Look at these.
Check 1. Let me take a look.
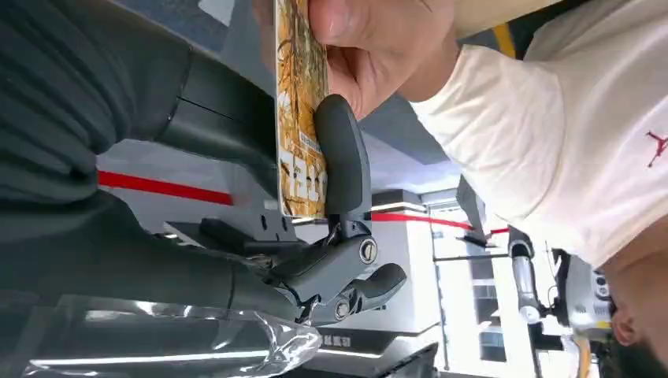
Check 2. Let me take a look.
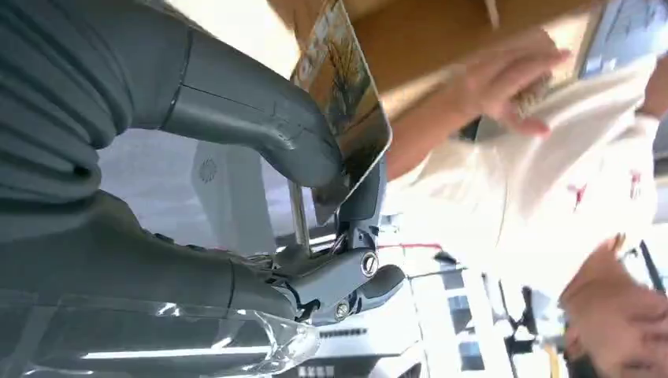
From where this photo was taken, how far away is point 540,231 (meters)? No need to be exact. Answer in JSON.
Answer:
{"answer_m": 0.7}
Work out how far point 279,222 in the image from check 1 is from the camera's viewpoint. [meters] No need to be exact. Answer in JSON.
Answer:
{"answer_m": 1.2}
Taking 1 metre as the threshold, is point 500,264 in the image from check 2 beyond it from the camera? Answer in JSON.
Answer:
{"answer": false}
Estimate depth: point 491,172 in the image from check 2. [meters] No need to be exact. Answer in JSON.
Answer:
{"answer_m": 0.7}
